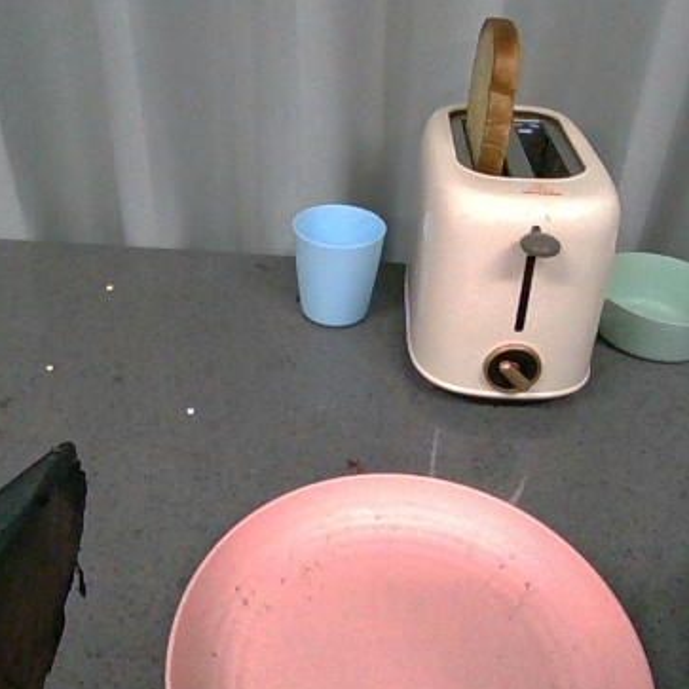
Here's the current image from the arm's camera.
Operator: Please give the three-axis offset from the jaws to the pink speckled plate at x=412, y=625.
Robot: Right by 3.8 cm, down by 27.8 cm and forward by 18.9 cm.
